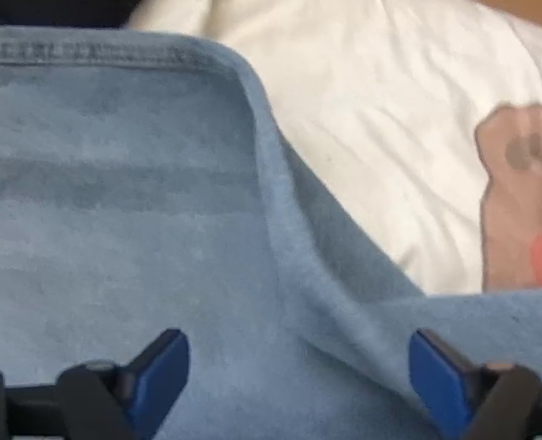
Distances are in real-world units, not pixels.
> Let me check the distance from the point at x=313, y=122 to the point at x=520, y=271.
Around 152 mm.
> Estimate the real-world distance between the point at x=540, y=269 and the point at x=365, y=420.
About 147 mm, straight-line.
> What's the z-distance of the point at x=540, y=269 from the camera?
Roughly 289 mm.
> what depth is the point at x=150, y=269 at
249 mm, roughly.
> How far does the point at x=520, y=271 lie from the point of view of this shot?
Looks like 287 mm.
